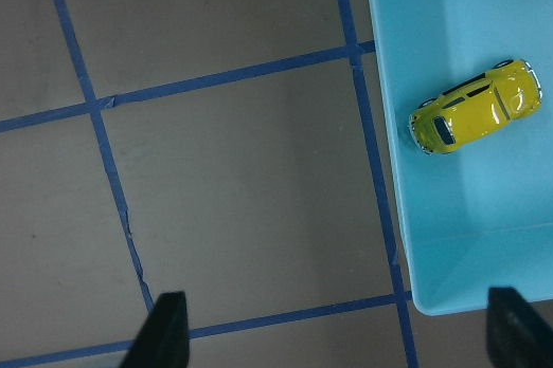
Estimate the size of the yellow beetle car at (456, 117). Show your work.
Physical size ≈ 11.3 cm
Endpoints: (413, 139), (536, 77)
Apparent size = √((536 − 413)² + (139 − 77)²) = 138 px
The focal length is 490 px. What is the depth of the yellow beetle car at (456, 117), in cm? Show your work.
Depth = focal length × physical size / apparent size = 490 × 11.3 / 138 = 40.1 cm
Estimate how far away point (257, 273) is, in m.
0.47
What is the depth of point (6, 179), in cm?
46.1
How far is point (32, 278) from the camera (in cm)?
48.2
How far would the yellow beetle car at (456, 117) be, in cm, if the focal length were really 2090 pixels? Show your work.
Depth = focal length × physical size / apparent size = 2090 × 11.3 / 138 = 171.1 cm
